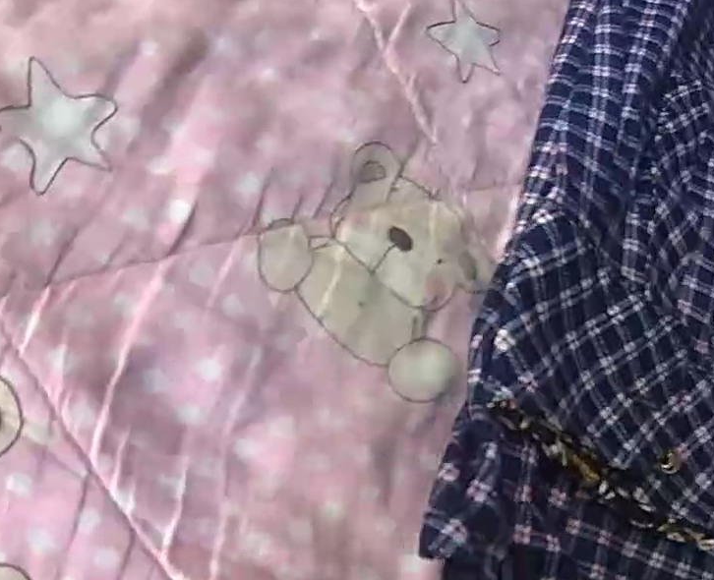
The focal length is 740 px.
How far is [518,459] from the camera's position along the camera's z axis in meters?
0.16

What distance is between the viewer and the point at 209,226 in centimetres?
15.4

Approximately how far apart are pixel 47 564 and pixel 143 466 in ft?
0.09

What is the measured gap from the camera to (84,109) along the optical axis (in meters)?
0.14

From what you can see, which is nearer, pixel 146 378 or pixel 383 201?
pixel 146 378

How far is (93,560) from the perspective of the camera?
12.3 centimetres

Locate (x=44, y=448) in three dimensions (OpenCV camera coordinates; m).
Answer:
(-0.058, 0.027, 0.124)

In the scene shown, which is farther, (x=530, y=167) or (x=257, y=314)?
(x=530, y=167)

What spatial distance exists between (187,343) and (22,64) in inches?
2.77

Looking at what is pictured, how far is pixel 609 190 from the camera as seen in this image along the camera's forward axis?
0.682 ft

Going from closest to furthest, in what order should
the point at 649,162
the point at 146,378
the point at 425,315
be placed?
1. the point at 146,378
2. the point at 425,315
3. the point at 649,162

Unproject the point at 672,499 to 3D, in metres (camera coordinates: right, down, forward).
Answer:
(0.086, 0.057, 0.181)

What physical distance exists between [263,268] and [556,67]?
0.414 ft

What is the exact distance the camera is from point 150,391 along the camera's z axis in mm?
138

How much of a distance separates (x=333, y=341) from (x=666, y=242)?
0.406 feet

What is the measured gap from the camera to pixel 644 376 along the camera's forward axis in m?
0.19

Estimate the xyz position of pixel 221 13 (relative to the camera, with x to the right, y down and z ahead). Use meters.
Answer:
(-0.035, -0.068, 0.169)

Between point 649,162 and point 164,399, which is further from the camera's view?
point 649,162

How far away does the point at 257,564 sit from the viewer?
0.14 meters

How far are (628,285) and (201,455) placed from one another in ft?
0.42

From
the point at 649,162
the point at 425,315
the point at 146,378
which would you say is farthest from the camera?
the point at 649,162

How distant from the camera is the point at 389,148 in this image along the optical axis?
18.6 centimetres

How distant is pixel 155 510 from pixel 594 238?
13.6cm
